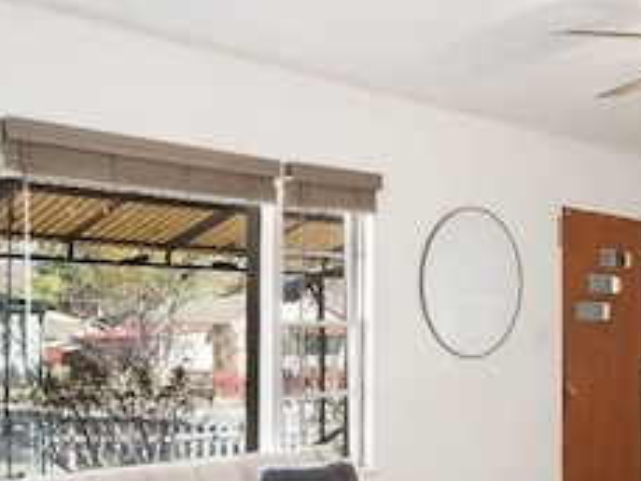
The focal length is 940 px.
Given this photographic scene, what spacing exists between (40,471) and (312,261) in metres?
1.47

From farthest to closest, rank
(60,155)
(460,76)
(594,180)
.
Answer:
(594,180)
(460,76)
(60,155)

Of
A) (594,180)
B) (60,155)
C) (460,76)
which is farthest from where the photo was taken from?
(594,180)

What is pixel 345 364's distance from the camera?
4.47 metres

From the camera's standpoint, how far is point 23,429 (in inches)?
141

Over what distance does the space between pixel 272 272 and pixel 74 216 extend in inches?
33.8

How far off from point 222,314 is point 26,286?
0.84m

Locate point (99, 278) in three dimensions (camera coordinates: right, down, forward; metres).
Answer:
(-0.84, 0.16, 3.88)

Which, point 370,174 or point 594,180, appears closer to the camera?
point 370,174

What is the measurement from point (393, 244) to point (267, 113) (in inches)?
35.0

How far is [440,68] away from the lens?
4185mm

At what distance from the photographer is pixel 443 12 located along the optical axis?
11.4 ft

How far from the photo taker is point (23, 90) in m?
3.62

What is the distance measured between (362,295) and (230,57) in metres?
1.22

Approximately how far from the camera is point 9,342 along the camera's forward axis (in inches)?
141

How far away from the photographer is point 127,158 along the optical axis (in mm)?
3775

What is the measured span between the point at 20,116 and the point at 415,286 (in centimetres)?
196

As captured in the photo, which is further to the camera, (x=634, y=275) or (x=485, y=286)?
(x=634, y=275)

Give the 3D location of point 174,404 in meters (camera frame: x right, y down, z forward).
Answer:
(-0.59, 0.69, 4.02)

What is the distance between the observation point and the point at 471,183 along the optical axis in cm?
502

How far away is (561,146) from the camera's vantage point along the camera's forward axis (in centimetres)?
551

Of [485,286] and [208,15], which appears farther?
[485,286]

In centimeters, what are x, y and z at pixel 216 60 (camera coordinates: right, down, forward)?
(-40, -72, 409)
